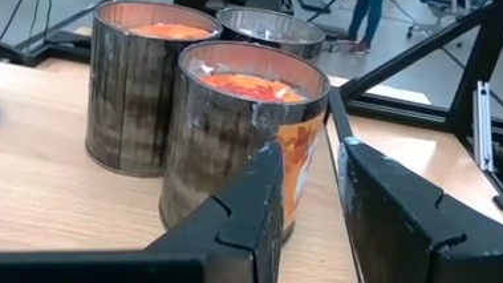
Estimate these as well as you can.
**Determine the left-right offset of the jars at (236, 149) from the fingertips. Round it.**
1 in to the left

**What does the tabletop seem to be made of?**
Wood or a wood-look laminate

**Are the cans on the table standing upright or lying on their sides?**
Standing upright

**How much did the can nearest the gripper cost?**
The photo can't show what the can cost.

